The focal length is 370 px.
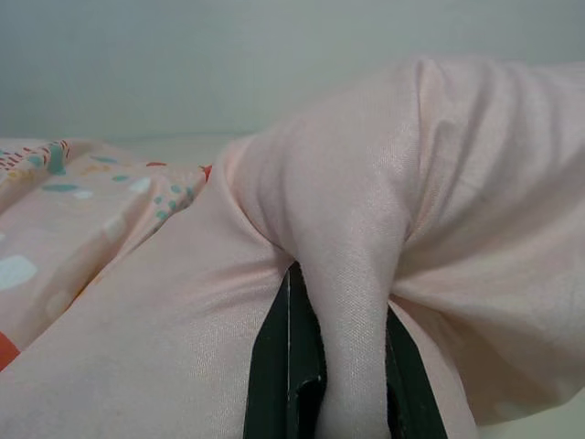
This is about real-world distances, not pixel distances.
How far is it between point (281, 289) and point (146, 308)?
52 millimetres

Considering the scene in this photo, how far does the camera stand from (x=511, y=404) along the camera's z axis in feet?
0.46

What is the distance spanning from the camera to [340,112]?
10.6 cm

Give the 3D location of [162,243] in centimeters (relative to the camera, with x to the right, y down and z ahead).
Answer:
(-5.6, 1.2, 15.6)

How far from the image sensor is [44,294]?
211 mm

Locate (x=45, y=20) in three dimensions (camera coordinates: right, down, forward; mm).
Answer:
(-564, -440, 838)

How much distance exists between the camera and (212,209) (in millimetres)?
146

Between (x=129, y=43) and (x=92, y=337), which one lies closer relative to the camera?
(x=92, y=337)

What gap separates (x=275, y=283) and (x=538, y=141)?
0.09 metres

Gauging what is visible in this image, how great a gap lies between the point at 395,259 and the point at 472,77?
7.3cm

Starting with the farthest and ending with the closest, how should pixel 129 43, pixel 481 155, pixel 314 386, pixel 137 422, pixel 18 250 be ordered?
1. pixel 129 43
2. pixel 18 250
3. pixel 481 155
4. pixel 137 422
5. pixel 314 386

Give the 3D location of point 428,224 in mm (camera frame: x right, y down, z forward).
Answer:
(36, 3, 98)

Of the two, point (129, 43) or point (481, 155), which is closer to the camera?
point (481, 155)

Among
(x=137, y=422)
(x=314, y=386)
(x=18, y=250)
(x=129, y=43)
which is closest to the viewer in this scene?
(x=314, y=386)

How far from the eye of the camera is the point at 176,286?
0.386 ft

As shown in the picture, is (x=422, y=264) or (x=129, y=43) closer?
(x=422, y=264)

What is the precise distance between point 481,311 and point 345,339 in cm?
5.7

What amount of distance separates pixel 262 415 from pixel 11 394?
0.270ft

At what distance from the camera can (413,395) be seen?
0.06 m

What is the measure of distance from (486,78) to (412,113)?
0.04 meters

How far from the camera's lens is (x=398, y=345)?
0.232ft

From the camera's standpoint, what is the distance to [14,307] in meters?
0.20

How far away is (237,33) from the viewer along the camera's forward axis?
0.84m
